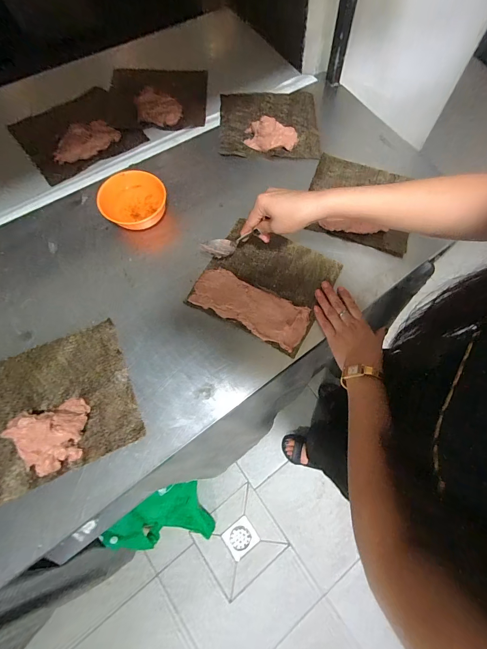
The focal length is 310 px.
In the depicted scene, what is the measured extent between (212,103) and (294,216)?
450 mm

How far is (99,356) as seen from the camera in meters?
0.488

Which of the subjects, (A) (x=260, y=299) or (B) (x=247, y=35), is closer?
(A) (x=260, y=299)

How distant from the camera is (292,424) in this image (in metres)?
1.212

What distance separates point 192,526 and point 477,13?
1.913 metres

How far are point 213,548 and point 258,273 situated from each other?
1037 millimetres

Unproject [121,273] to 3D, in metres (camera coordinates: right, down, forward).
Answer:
(-0.195, -0.087, 0.546)

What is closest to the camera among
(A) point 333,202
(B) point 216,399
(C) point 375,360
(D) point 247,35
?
(A) point 333,202

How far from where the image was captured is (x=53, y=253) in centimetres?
56.4

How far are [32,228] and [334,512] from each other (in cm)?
120.8

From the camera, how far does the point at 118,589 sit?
41.06 inches

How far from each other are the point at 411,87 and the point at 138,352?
134.1 cm

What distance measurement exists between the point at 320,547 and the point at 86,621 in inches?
28.74

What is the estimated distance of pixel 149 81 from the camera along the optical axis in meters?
0.678

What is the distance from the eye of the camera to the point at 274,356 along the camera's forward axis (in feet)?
1.574

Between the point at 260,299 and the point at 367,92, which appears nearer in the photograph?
the point at 260,299

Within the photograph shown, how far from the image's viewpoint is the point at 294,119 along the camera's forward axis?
63.5 centimetres

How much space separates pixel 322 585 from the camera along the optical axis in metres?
1.031

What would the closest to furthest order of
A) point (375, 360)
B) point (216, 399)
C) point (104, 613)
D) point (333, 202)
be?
point (333, 202)
point (375, 360)
point (216, 399)
point (104, 613)

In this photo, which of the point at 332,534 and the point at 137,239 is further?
the point at 332,534

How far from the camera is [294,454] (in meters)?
1.156

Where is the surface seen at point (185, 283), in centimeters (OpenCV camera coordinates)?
(-9.1, -6.9, 53.1)

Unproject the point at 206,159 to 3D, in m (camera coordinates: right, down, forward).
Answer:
(-0.065, -0.324, 0.612)
